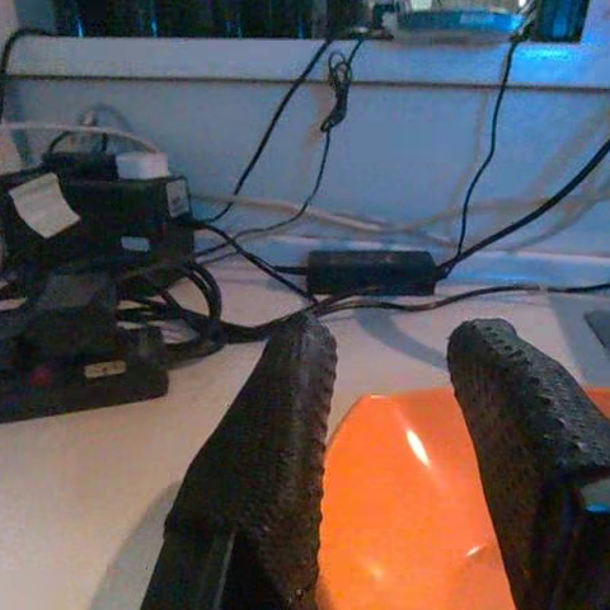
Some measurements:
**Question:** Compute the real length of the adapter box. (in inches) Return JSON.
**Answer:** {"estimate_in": 5.6}

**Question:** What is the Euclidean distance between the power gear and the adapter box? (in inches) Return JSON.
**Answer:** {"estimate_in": 12.1}

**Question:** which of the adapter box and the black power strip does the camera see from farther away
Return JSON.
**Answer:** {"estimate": "adapter box"}

